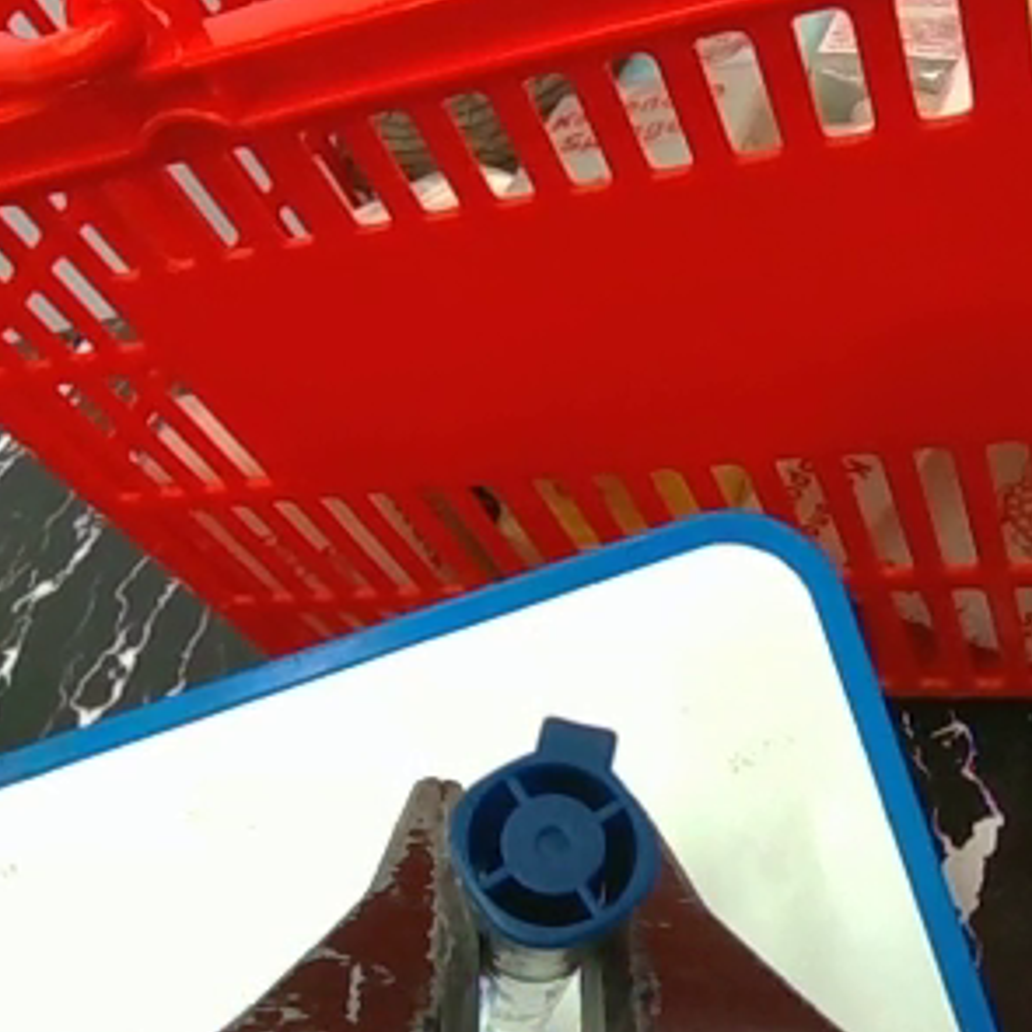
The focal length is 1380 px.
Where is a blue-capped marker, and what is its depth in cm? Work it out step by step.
Pixel: (554, 841)
Opposite edges: (470, 902), (654, 876)
Span in the image = √((654 - 470)² + (902 - 876)²) = 186 px
Actual span ≈ 1.4 cm
Depth = focal length · actual span / span in the image = 1380 · 1.4 / 186 = 10.4 cm
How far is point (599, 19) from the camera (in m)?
0.206
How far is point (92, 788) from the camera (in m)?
0.246
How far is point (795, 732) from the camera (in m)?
0.231
